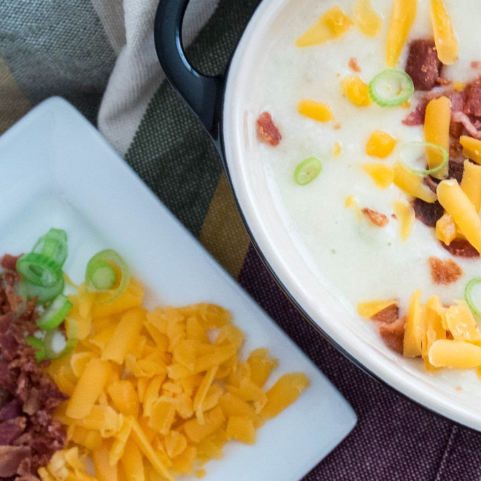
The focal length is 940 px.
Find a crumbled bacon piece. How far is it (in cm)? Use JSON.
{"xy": [423, 64], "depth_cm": 27.7}
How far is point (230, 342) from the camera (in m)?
0.31
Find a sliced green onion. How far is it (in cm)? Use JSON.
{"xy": [107, 276], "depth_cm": 31.3}
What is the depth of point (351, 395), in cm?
32.3
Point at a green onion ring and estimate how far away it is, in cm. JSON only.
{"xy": [424, 155], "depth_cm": 27.7}
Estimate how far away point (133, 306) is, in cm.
31.2
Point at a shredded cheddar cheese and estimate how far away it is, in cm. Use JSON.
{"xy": [443, 29], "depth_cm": 27.8}
